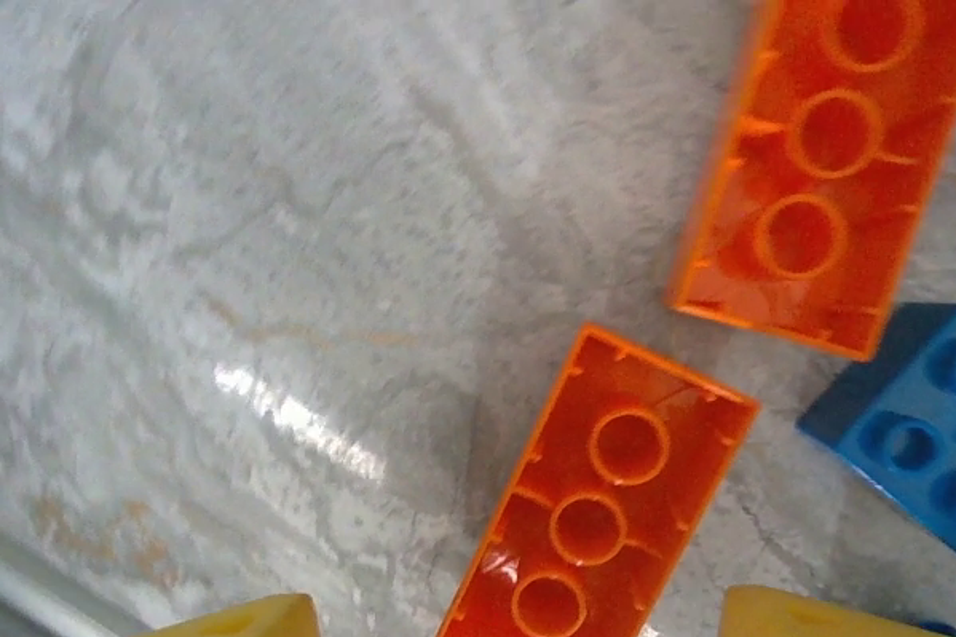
1. On a mirror-reversed display of this view, which side of the blue lego located at (923, 419) would the red-orange lego located at (636, 438) show up on, right or left?
right
2. If someone pokes the left side of the red-orange lego located at (636, 438) from the camera's perspective, does it slide farther or closer with respect to the blue lego located at (923, 419)?
closer
